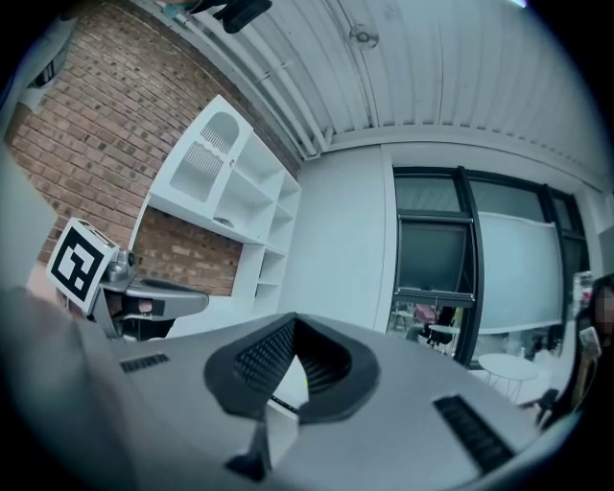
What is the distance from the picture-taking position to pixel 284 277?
1465 millimetres

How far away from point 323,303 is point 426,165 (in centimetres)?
196.0

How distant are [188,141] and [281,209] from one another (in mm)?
752

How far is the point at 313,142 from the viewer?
4.918 feet

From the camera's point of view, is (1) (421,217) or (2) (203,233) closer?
(2) (203,233)

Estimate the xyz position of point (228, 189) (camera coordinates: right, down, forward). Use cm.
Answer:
(-49.9, -37.0, 87.9)

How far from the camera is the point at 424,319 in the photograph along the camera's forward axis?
104.5cm

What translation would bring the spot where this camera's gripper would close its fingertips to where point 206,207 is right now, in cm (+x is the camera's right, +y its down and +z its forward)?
(-43.1, -22.1, 47.3)

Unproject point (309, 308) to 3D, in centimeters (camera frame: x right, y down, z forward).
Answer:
(5.8, 58.5, 125.6)

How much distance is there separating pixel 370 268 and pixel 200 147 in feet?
4.474

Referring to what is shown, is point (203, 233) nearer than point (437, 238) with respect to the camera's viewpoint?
Yes

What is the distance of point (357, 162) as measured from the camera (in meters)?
1.449

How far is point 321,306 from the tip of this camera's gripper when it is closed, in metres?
1.221

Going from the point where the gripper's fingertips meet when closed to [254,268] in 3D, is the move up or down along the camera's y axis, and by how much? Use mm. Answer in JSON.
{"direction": "down", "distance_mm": 111}

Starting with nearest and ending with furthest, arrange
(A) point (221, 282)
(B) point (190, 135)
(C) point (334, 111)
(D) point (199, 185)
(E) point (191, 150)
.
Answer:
1. (B) point (190, 135)
2. (E) point (191, 150)
3. (D) point (199, 185)
4. (A) point (221, 282)
5. (C) point (334, 111)

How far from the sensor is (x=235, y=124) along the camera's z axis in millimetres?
630

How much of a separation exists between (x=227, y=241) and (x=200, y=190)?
1.429ft

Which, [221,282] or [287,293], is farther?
[287,293]

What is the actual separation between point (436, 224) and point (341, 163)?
1259 millimetres

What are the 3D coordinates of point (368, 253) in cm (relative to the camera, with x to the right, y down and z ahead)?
(55.7, 7.9, 115.9)

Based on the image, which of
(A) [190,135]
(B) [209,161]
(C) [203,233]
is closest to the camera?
(A) [190,135]

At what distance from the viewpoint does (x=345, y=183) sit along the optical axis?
1.442 metres

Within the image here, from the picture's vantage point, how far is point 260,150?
0.884m

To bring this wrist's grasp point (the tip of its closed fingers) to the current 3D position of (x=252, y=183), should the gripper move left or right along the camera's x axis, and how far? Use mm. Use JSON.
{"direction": "left", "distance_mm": 296}

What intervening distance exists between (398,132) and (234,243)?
1974 millimetres

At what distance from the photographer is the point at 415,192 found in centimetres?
139.2

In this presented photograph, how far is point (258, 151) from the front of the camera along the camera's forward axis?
0.900 m
